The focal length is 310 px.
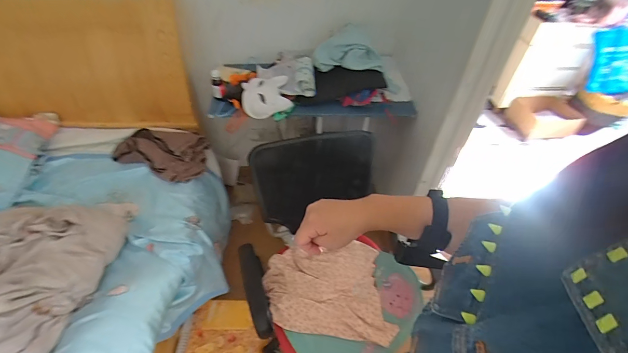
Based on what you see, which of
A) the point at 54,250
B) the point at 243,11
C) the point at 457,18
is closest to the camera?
the point at 54,250

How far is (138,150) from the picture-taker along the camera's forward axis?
1.364 metres

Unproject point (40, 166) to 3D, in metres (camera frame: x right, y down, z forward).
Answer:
(-1.197, -0.042, 1.358)

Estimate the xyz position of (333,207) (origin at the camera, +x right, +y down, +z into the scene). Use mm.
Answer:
(28, 45, 446)

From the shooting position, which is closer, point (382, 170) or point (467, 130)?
point (467, 130)

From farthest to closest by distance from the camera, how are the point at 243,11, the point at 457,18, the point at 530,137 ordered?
the point at 530,137 > the point at 243,11 > the point at 457,18

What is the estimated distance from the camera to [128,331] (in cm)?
87.4

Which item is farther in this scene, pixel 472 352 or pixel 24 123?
pixel 24 123

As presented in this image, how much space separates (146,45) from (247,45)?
475mm

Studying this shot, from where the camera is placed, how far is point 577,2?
2013 millimetres

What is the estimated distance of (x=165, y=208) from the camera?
1219 millimetres

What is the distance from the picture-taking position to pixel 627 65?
6.582 ft

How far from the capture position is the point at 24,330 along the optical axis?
0.776 meters

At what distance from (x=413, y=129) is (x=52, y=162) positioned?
1556mm

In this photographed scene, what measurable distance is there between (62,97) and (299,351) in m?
1.601

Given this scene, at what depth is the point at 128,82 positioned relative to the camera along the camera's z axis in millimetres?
1435

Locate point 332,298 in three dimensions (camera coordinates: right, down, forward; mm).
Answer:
(61, 402, 1021)

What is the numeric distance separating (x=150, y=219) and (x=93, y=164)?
487 mm

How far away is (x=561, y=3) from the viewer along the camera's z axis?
1.970 metres

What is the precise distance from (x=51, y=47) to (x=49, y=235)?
94.4cm

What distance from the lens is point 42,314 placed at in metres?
0.827

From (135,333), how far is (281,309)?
418 millimetres

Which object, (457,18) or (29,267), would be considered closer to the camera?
(29,267)
